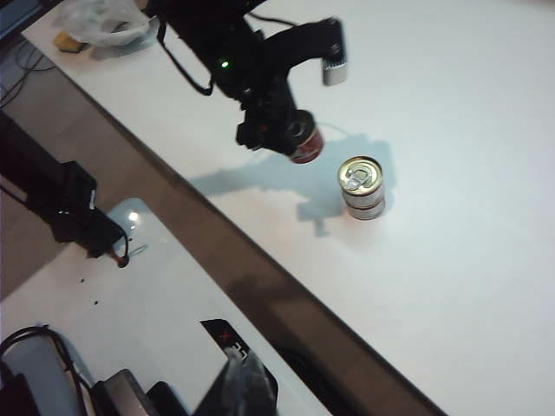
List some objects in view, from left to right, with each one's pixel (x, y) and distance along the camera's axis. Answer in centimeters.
1. yellow sponge: [63, 42]; 92.6 cm
2. clear plastic bag: [97, 22]; 82.2 cm
3. silver tin can: [361, 178]; 47.5 cm

